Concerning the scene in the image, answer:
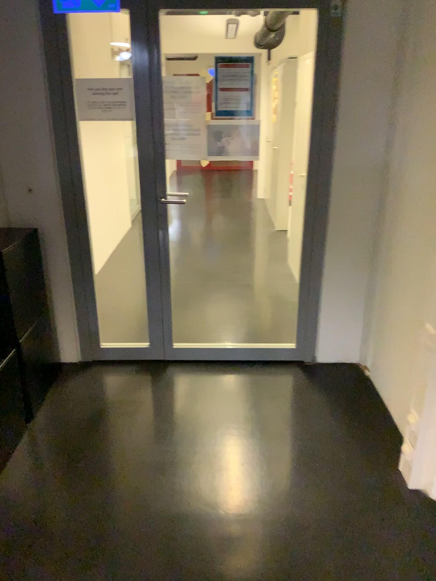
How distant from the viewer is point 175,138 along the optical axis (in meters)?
2.65

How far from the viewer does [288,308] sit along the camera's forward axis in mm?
3852

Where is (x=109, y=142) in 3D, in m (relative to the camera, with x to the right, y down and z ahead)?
(-1.01, -1.32, 4.53)

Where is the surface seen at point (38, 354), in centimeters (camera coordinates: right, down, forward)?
(-109, 43, 295)

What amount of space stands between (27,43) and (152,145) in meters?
0.78

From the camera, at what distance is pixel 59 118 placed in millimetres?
2561

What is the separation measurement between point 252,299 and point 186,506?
2176 millimetres

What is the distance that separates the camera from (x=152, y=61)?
2.48m

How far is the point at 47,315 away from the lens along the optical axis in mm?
2965

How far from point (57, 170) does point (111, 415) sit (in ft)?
4.45

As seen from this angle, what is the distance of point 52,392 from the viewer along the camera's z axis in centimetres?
273

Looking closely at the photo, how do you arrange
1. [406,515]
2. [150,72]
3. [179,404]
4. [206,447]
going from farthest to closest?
[179,404] > [150,72] > [206,447] > [406,515]

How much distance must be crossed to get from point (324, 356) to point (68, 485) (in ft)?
5.54

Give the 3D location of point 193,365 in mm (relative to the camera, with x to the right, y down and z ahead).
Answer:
(-154, 519, 3084)

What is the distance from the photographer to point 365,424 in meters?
2.48

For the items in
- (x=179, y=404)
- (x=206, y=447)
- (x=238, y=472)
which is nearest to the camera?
(x=238, y=472)

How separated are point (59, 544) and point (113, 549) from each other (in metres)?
0.21

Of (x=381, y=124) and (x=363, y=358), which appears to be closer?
(x=381, y=124)

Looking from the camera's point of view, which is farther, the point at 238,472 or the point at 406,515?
the point at 238,472

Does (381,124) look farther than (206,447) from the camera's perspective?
Yes

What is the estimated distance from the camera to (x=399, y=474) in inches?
84.4

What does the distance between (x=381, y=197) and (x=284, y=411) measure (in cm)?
128

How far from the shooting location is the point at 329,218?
2729 millimetres
